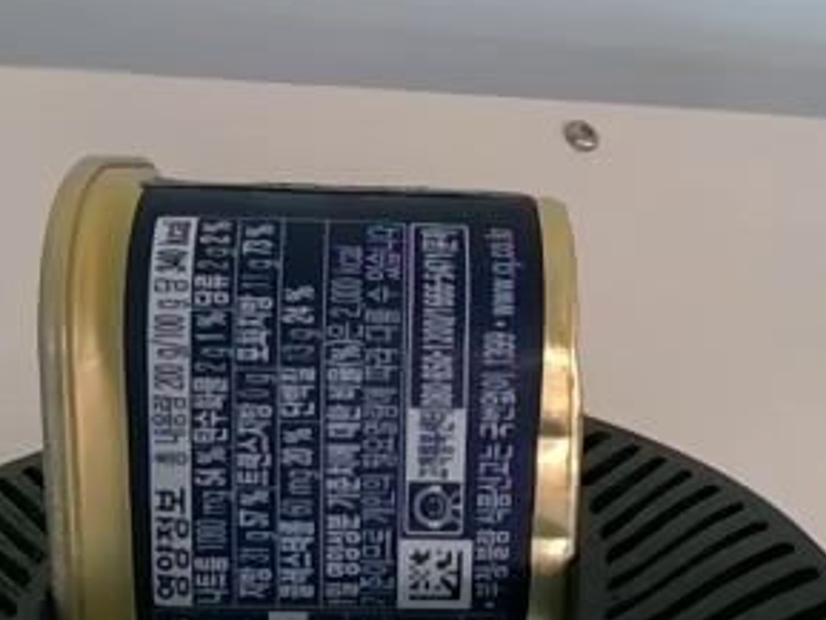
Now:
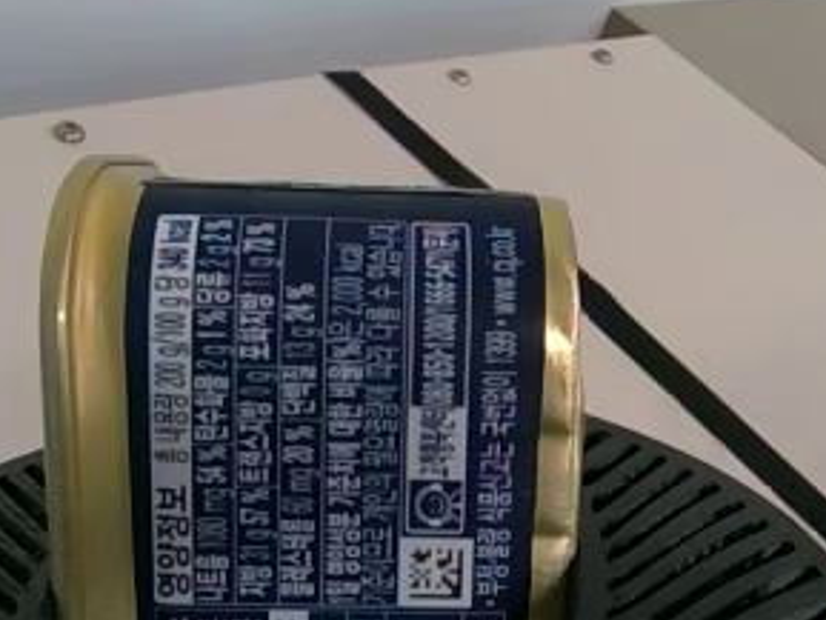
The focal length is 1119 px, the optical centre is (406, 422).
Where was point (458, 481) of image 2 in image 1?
moved
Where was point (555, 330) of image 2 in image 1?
moved
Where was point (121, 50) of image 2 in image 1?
[648, 28]
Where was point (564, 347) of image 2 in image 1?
moved
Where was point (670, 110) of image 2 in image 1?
out of view
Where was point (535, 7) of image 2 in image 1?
out of view
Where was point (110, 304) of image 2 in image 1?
moved
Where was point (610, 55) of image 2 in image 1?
out of view
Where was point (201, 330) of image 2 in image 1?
moved
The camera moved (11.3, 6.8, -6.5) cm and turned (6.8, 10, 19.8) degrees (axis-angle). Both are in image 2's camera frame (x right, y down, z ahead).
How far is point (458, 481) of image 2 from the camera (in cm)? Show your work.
Match in image 1: it moved, so can't triangulate
Estimated depth ≈ 10.2 cm
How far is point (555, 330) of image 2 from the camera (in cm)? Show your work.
Match in image 1: it moved, so can't triangulate
Estimated depth ≈ 10.2 cm
